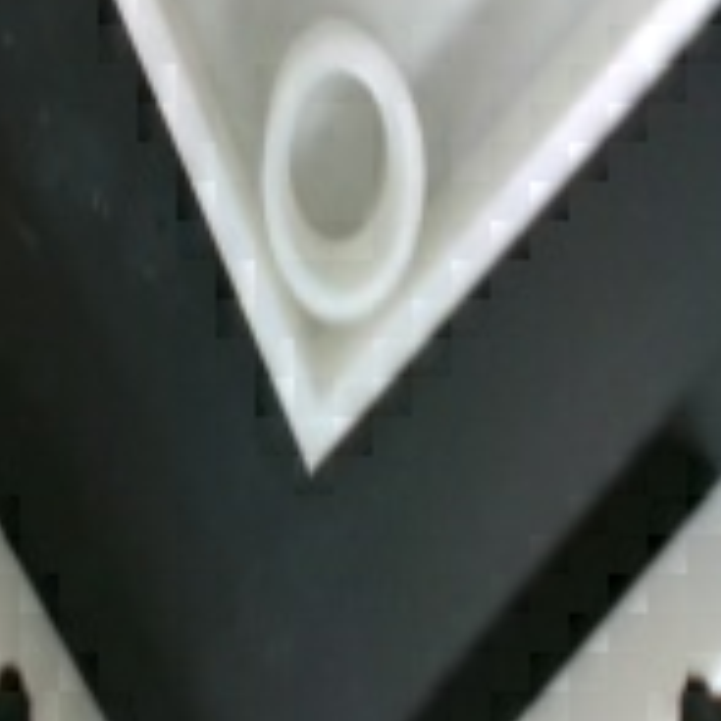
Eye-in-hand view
<question>Camera-to-pixel (522, 198) range? Answer in a sentence.</question>
<answer>Measured from the camera, pixel (522, 198) is 0.159 meters away.</answer>
<question>Where along the depth axis is pixel (694, 17), counting from the camera? Answer in a sentence.</question>
<answer>The distance between the lens and pixel (694, 17) is 0.157 meters.</answer>
<question>How far does the camera sit from pixel (438, 669)? Answer in a sentence.</question>
<answer>The scene depth at pixel (438, 669) is 0.212 meters.</answer>
